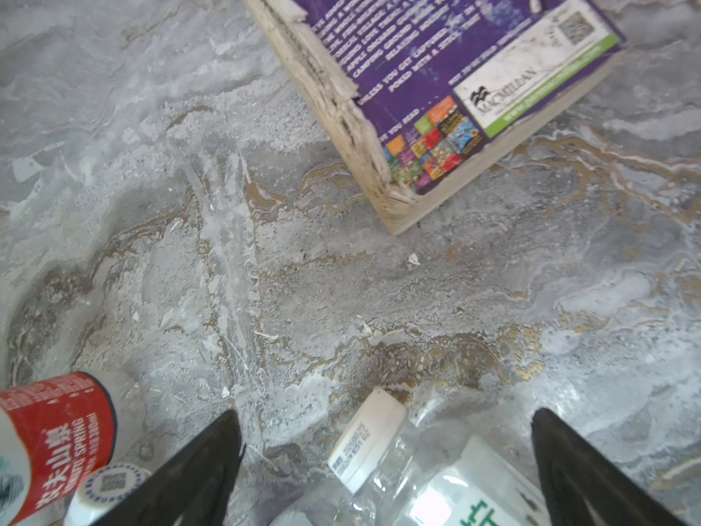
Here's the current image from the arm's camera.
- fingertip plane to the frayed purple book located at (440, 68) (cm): 9.6
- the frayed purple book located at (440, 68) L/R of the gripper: right
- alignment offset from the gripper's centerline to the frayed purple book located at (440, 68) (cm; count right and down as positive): (2.8, -10.0)
